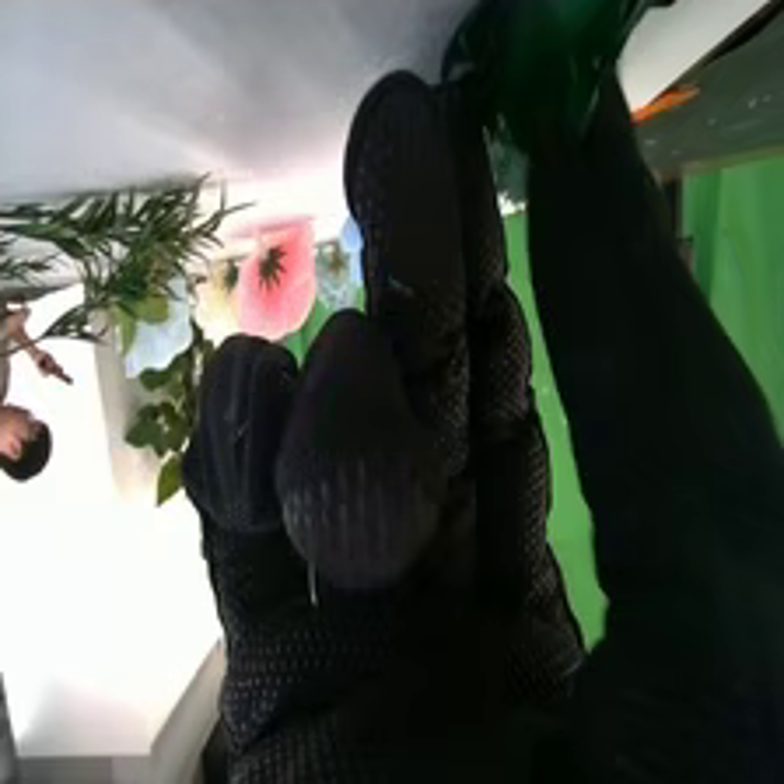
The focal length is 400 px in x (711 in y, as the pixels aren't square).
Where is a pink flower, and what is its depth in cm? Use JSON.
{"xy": [274, 288], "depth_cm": 22.1}
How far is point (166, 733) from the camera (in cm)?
271.6
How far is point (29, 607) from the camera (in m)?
2.598
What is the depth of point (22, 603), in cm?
259.9
